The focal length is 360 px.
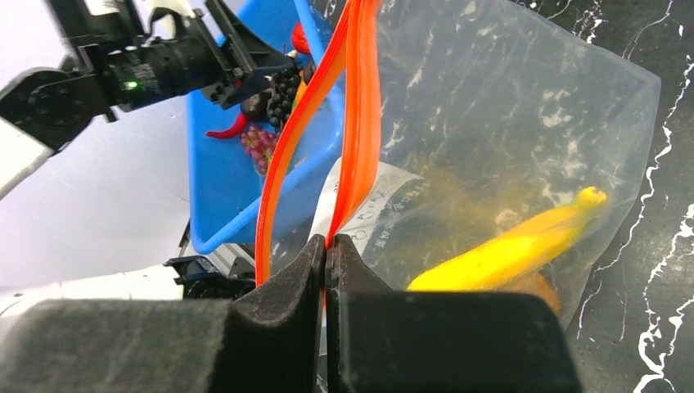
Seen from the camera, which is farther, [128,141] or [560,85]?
[128,141]

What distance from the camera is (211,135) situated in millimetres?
628

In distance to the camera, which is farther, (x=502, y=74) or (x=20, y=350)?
(x=502, y=74)

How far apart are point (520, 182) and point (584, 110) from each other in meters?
0.085

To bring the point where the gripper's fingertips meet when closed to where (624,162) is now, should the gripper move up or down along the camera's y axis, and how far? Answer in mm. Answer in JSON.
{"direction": "up", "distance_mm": 49}

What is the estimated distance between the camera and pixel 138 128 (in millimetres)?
661

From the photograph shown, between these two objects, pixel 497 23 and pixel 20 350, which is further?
pixel 497 23

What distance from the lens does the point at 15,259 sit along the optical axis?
606 mm

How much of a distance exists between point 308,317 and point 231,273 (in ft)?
1.964

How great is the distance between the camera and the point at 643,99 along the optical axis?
0.308 meters

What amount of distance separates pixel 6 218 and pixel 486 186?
0.740 meters

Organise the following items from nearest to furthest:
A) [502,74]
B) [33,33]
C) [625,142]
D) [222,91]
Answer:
[625,142]
[502,74]
[222,91]
[33,33]

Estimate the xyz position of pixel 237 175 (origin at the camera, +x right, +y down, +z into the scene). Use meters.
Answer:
(-0.191, -0.043, 0.618)

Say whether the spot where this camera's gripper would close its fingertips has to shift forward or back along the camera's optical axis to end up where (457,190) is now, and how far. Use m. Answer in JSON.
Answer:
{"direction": "forward", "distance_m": 0.227}

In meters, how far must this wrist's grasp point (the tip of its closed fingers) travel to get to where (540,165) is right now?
0.273

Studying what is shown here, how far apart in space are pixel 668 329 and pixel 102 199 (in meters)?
0.814

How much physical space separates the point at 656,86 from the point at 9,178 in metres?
0.571

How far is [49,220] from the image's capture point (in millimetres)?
619

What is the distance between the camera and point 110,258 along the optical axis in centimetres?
70.5

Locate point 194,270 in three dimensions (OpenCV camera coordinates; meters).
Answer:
(-0.205, 0.094, 0.474)

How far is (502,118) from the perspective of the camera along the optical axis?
0.366 meters

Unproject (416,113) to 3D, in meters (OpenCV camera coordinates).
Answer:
(0.082, -0.102, 0.417)

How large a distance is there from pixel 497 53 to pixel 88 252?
76.9 cm

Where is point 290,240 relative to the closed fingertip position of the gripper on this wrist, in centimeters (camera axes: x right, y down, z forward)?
(-7.9, 4.5, 40.2)

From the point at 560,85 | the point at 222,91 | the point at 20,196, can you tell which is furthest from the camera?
the point at 20,196

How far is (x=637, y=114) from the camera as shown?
306 mm

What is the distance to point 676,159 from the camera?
286 mm
